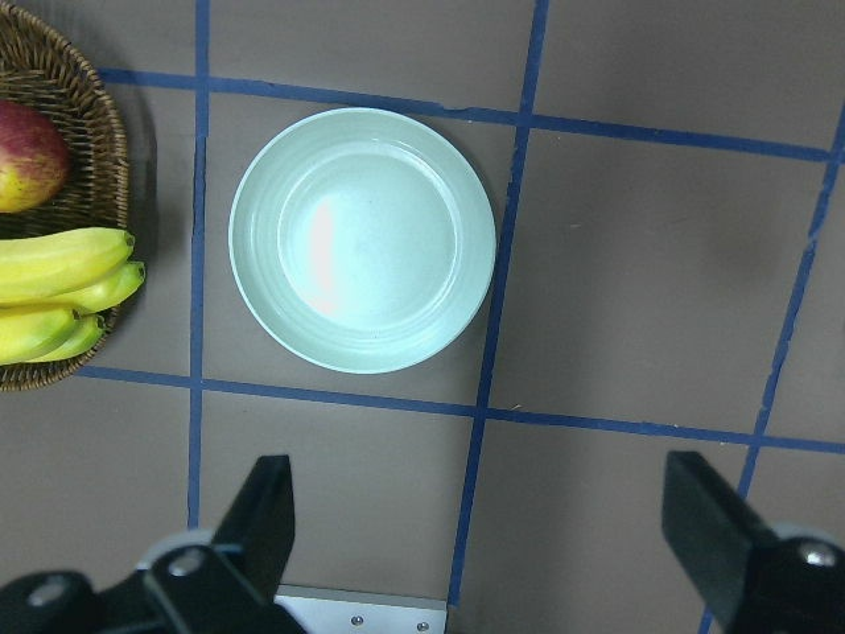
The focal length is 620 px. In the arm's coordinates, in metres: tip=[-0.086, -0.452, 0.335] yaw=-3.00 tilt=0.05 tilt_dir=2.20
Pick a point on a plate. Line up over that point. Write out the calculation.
Plate: pixel (362, 230)
Where the gripper would land: (448, 262)
Offset right in the picture ≈ -0.065 m
Offset up in the picture ≈ 0.025 m
Picture right, in the arm's axes = (cos(yaw), sin(yaw)) = (cos(-3.00), sin(-3.00)) = (-0.990, -0.141)
Picture up, in the arm's axes = (-sin(yaw), cos(yaw)) = (0.141, -0.990)
Move = offset right · picture right + offset up · picture up = -0.065 · (-0.990, -0.141) + 0.025 · (0.141, -0.990) = (0.068, -0.016) m
Goal = tip + move = (-0.086, -0.452) + (0.068, -0.016) = (-0.018, -0.468) m
Distance to move = √(0.068² + (-0.016)²) = 0.070 m
Lined up before the move (within 0.02 m)? 0.070 ≥ 0.02, so no
